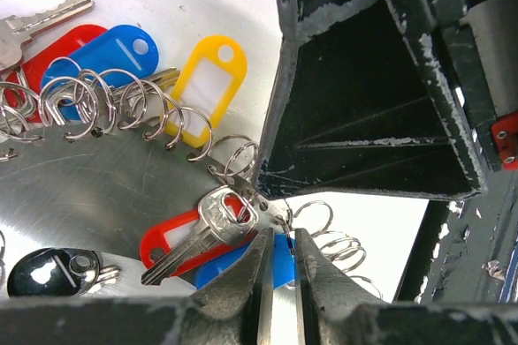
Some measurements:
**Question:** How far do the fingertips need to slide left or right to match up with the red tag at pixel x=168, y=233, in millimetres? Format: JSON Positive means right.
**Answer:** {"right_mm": -46}

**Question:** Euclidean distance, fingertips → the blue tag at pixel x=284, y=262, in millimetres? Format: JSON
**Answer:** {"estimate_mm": 12}

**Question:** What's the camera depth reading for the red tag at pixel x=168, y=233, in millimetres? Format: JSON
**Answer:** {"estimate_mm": 139}

